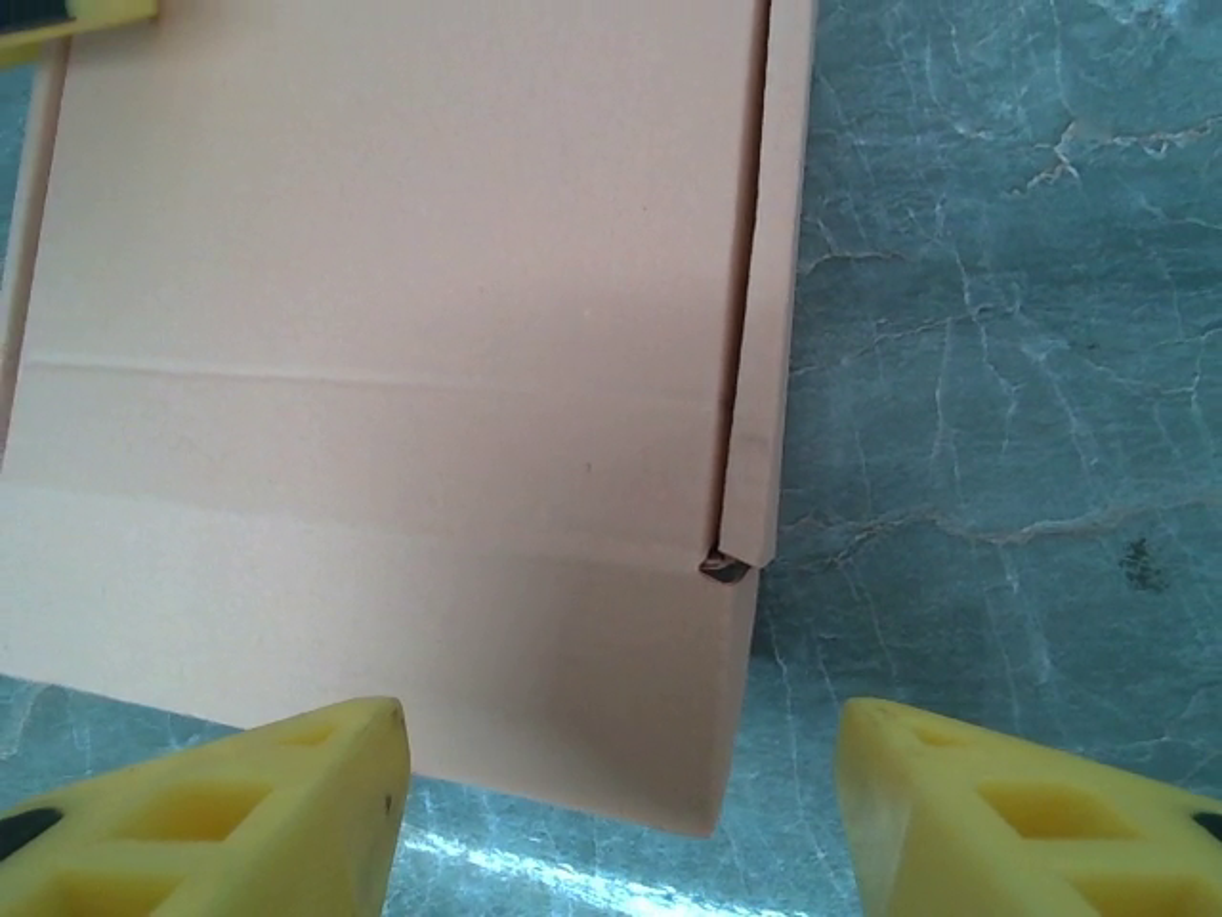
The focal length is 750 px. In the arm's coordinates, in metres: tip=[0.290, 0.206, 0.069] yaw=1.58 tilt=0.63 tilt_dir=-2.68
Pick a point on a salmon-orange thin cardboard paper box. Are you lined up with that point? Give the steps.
Salmon-orange thin cardboard paper box: at (405, 295)
Where the gripper would land if it went straight down: (660, 700)
Gap right in the image ≈ -0.043 m
Gap up in the image ≈ 0.065 m
Image right, in the arm's axes = (cos(yaw), sin(yaw)) = (cos(1.58), sin(1.58)) = (-0.009, 1.000)
Image up, in the arm's axes = (-sin(yaw), cos(yaw)) = (-1.000, -0.009)
Move = gap right × image right + gap up × image up = -0.043 × (-0.009, 1.000) + 0.065 × (-1.000, -0.009) = (-0.065, -0.044) m
New position = tip + move = (0.290, 0.206) + (-0.065, -0.044) = (0.225, 0.162) m
Distance to move = √((-0.065)² + (-0.044)²) = 0.078 m
Lined up (within 0.02 m)? 0.078 ≥ 0.02, so no
